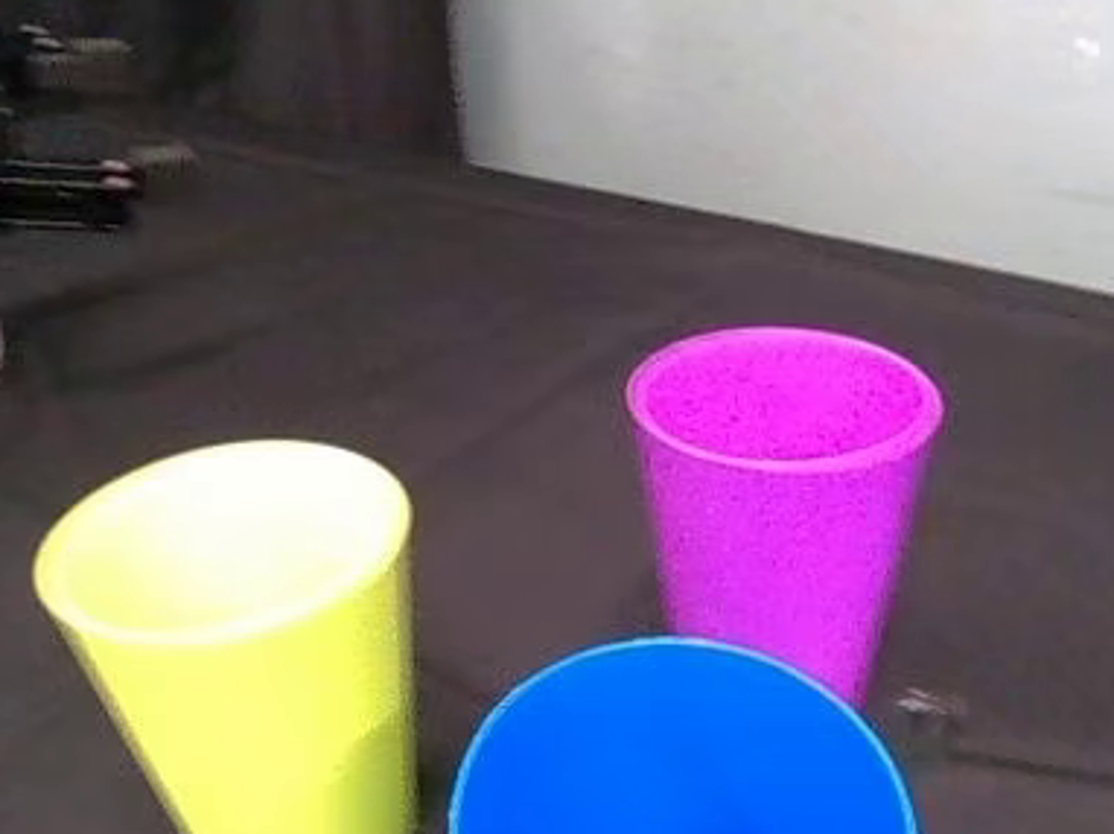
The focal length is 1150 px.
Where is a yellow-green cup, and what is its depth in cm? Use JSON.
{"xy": [226, 590], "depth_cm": 23.4}
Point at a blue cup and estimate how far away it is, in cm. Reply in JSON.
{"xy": [686, 832], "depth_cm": 17.9}
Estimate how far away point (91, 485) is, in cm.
38.6
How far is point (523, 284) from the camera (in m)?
0.519
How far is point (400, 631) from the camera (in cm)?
21.5
